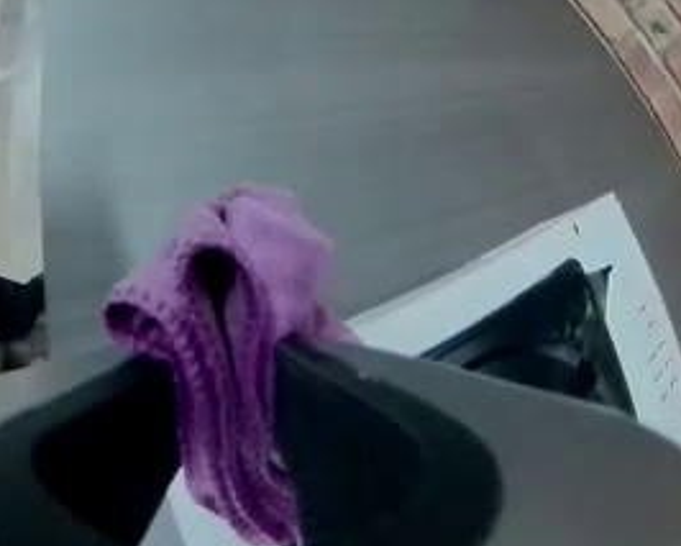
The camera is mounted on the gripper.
Let me know the depth of the cloth at <231, 319>. (Unit: inches) A rough figure will do. Answer in JSON. Answer: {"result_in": 4}
Which is closer: the spot at <487, 290>, the spot at <170, 106>? Answer in JSON. Answer: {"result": "spot at <487, 290>"}
Tell me the distance between the camera and the spot at <346, 42>. (Unit: inches) A rough figure will do. Answer in JSON. Answer: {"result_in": 13}
depth from camera for the spot at <392, 429>
(Unit: inches) A rough figure will do. Answer in JSON. Answer: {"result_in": 3}
The spot at <241, 149> is it farther from camera than the spot at <328, 390>? Answer in JSON. Answer: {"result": true}
From the camera, how far is the spot at <241, 257>, in inches? A rough figure will do. Answer in JSON. Answer: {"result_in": 4}
how far is it the spot at <392, 429> to the cloth at <231, 319>
(Unit: inches) A rough figure will do. Answer in JSON. Answer: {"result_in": 2}
How far from the spot at <241, 257> is the spot at <346, 42>, in inches? A rough figure will do. Answer in JSON. Answer: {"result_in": 12}
